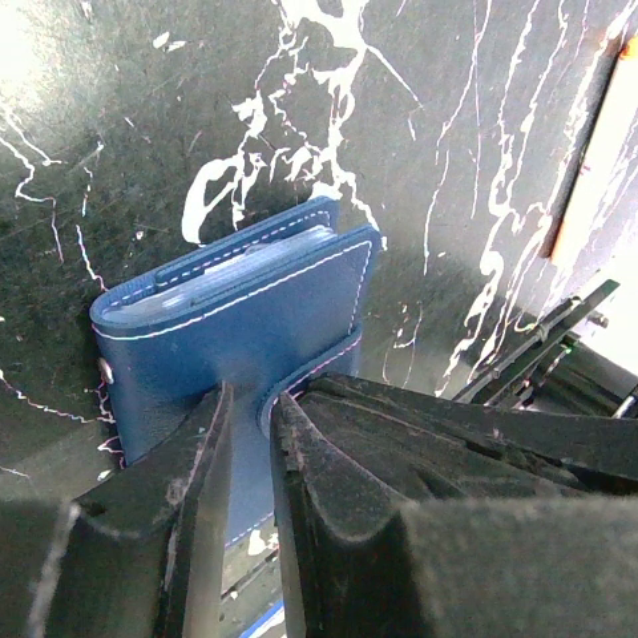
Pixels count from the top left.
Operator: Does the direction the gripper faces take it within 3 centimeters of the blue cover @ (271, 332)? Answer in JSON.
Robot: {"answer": true}
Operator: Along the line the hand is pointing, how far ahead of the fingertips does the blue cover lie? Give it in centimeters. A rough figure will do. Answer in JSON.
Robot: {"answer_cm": 1}
